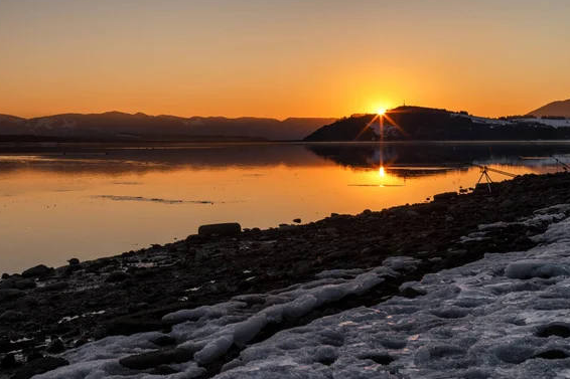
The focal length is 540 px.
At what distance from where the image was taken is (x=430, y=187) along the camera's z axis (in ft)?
150

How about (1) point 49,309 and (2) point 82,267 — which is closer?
(1) point 49,309

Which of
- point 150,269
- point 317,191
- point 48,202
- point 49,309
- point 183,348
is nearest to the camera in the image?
point 183,348

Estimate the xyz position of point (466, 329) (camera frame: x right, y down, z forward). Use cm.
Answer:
(260, 200, 775)

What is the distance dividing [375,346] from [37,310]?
29.7ft

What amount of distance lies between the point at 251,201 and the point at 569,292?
29078 millimetres

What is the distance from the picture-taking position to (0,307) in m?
13.4

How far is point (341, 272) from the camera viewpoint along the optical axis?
12728mm

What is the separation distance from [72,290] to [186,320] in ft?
20.7

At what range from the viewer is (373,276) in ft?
37.5

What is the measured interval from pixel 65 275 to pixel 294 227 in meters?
10.5

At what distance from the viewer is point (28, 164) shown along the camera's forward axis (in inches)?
3115

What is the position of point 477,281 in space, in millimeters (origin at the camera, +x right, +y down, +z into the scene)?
(3621, 1740, 10175)

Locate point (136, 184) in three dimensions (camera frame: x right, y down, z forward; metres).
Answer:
(-13.42, -0.45, 48.54)

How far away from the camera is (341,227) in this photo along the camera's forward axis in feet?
75.4

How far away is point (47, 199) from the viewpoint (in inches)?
1502

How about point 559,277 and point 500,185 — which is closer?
point 559,277

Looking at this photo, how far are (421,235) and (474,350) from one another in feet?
34.8

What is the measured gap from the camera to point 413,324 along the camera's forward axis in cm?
836

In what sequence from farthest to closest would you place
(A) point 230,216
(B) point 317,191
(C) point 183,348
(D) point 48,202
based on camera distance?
(B) point 317,191 > (D) point 48,202 > (A) point 230,216 > (C) point 183,348

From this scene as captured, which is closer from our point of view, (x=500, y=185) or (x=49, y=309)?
(x=49, y=309)

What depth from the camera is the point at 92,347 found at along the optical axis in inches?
360

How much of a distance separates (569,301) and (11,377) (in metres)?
8.68
